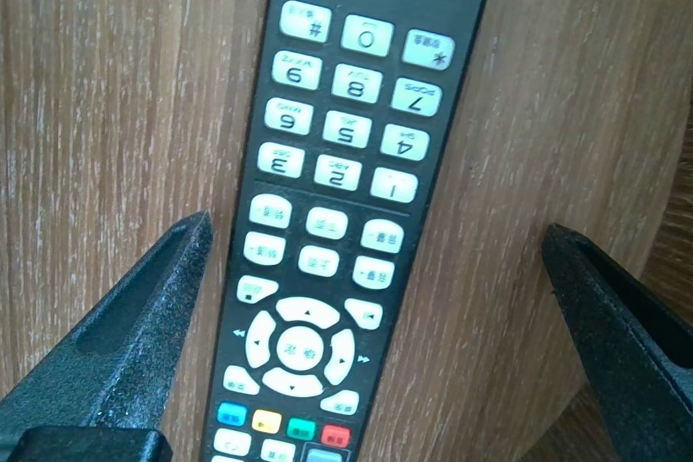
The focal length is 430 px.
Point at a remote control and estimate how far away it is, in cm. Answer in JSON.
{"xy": [362, 60], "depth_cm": 10.0}
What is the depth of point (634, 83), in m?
0.120
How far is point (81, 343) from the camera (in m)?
0.073
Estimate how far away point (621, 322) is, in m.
0.082
